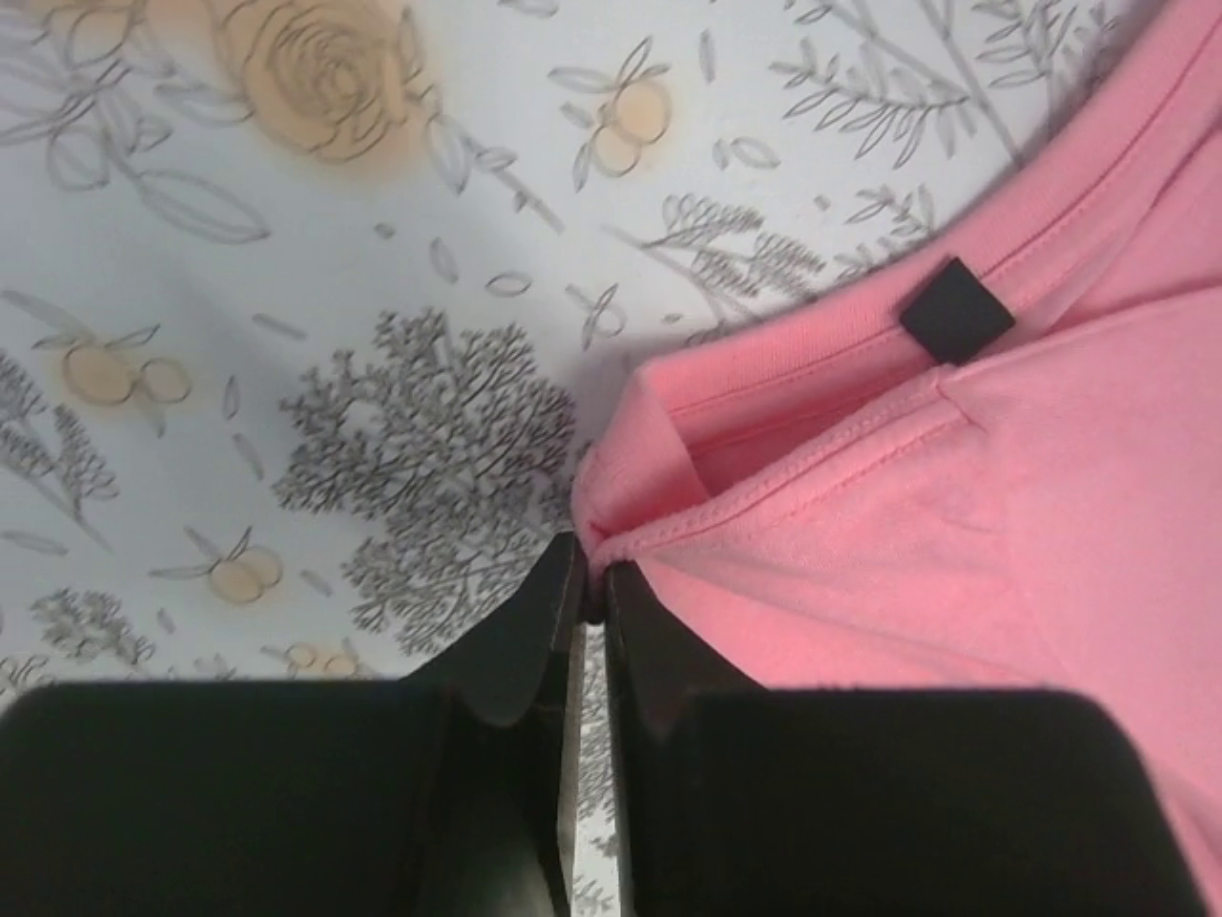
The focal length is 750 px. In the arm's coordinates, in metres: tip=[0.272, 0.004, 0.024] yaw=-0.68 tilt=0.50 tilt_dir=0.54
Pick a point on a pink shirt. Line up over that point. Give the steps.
Pink shirt: at (854, 511)
Where the gripper would land: (579, 526)
Gap right in the picture ≈ 0.057 m
Gap up in the picture ≈ 0.005 m
Picture right, in the arm's axes = (cos(yaw), sin(yaw)) = (cos(-0.68), sin(-0.68)) = (0.778, -0.629)
Picture up, in the arm's axes = (-sin(yaw), cos(yaw)) = (0.629, 0.778)
Move = gap right × picture right + gap up × picture up = 0.057 × (0.778, -0.629) + 0.005 × (0.629, 0.778) = (0.047, -0.032) m
Goal = tip + move = (0.272, 0.004) + (0.047, -0.032) = (0.319, -0.028) m
Length of the move = √(0.047² + (-0.032)²) = 0.057 m
Lined up before the move (within 0.02 m)? 0.057 ≥ 0.02, so no
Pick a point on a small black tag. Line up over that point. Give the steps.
Small black tag: at (951, 316)
Where the gripper would land: (579, 526)
Gap right in the picture ≈ 0.073 m
Gap up in the picture ≈ 0.045 m
Picture right, in the arm's axes = (cos(yaw), sin(yaw)) = (cos(-0.68), sin(-0.68)) = (0.778, -0.629)
Picture up, in the arm's axes = (-sin(yaw), cos(yaw)) = (0.629, 0.778)
Move = gap right × picture right + gap up × picture up = 0.073 × (0.778, -0.629) + 0.045 × (0.629, 0.778) = (0.085, -0.011) m
Goal = tip + move = (0.272, 0.004) + (0.085, -0.011) = (0.357, -0.007) m
Length of the move = √(0.085² + (-0.011)²) = 0.086 m
Lined up before the move (within 0.02 m)? 0.086 ≥ 0.02, so no
